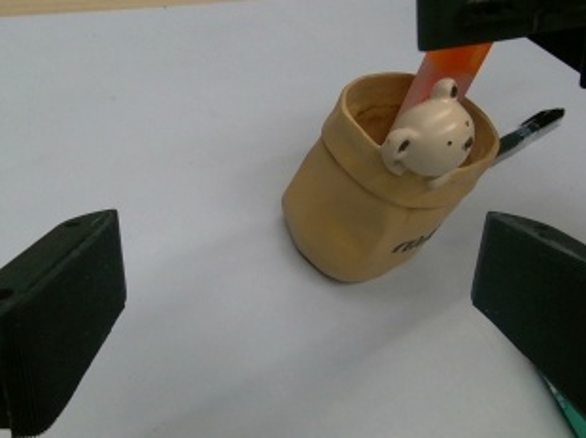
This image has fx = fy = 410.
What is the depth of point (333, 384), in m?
0.177
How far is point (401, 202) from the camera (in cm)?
16.4
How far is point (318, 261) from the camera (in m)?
0.201
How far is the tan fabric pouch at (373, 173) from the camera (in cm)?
18.0
